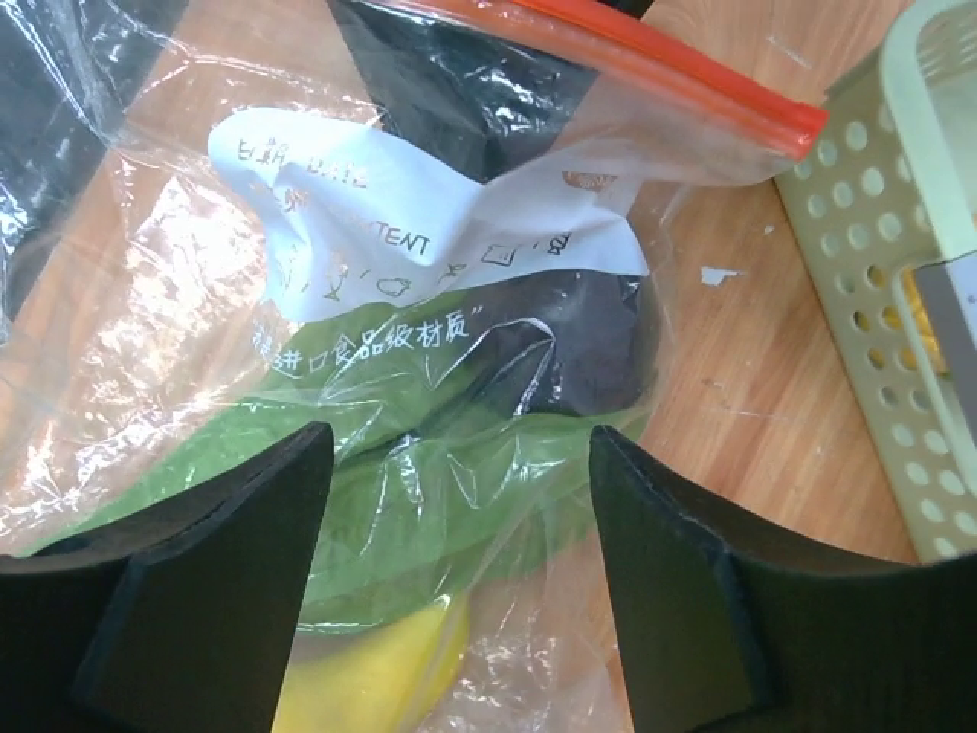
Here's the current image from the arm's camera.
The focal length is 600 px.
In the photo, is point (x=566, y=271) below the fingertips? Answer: no
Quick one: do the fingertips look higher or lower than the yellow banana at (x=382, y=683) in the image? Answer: higher
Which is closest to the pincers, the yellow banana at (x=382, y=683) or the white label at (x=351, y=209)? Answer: the white label
